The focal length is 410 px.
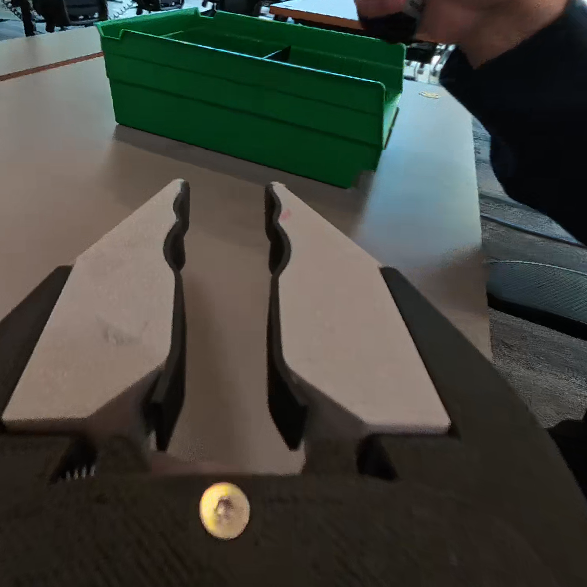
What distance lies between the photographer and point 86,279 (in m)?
0.085

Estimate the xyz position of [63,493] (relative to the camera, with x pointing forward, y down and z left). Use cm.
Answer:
(5.2, 2.4, 2.9)

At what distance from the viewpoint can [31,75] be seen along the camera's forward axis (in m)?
0.477

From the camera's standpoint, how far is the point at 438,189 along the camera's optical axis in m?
0.429

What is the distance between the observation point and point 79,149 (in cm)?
35.5

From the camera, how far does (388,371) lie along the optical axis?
7.8 centimetres

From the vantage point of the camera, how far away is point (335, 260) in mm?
98

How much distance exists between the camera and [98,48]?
2.057 feet

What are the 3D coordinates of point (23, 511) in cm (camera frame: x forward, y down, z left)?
(5.0, 2.5, 3.3)

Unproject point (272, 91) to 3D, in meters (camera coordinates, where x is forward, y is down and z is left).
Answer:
(0.337, -0.179, 0.019)

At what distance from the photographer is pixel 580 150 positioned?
0.980 ft

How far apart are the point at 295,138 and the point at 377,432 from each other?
339 millimetres

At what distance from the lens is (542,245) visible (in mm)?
1956

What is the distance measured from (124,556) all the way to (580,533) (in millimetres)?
56
